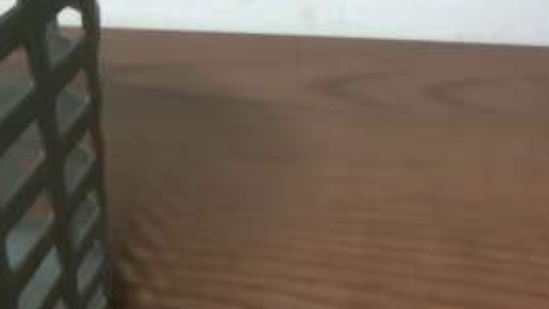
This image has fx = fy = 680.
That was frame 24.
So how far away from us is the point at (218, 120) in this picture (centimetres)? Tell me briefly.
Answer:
49.2 cm from the camera.
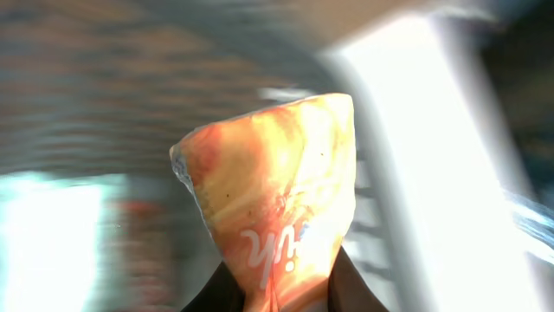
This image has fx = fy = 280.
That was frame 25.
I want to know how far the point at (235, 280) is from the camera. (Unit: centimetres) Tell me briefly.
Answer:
I'd say 6.5 cm.
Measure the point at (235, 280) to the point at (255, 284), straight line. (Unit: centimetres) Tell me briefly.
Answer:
Just about 0.7 cm.
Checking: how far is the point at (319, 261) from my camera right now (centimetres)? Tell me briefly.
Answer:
7.8 cm or so.
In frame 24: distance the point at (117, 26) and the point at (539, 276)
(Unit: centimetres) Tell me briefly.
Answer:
I'd say 45.5 cm.
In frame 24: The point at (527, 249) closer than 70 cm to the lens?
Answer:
Yes.
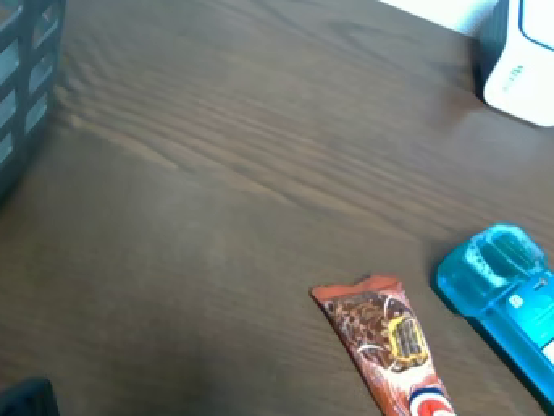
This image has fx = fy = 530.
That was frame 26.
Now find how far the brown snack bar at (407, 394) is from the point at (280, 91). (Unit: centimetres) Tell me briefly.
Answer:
approx 24.2 cm
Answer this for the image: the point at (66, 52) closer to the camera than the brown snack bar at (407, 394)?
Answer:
No.
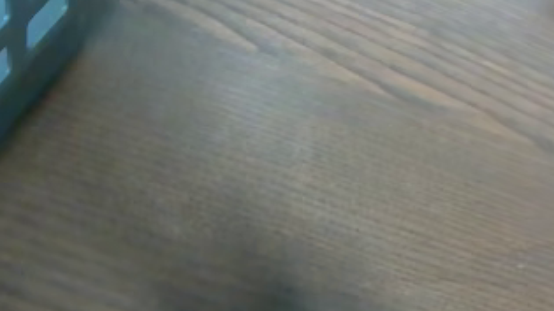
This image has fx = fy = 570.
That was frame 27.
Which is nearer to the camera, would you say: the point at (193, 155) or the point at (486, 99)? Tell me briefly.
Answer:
It looks like the point at (193, 155) is nearer.
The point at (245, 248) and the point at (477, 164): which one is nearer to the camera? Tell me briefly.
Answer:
I'd say the point at (245, 248).
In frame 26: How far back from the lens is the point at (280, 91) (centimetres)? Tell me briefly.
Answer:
About 39.8 cm from the camera.
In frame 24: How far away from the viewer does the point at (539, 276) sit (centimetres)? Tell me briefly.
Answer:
34.2 cm, roughly.
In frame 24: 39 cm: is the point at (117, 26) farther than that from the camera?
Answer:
Yes.
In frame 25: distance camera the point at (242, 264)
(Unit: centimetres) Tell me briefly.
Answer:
The depth is 7.0 cm.
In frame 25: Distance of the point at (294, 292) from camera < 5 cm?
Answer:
No.
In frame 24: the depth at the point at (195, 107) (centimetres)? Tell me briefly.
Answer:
50.8 cm, roughly.
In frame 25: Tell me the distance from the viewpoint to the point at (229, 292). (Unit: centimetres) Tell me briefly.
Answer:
About 6.1 cm from the camera.
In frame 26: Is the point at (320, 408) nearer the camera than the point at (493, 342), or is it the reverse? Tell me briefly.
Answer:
The point at (320, 408) sits closer.
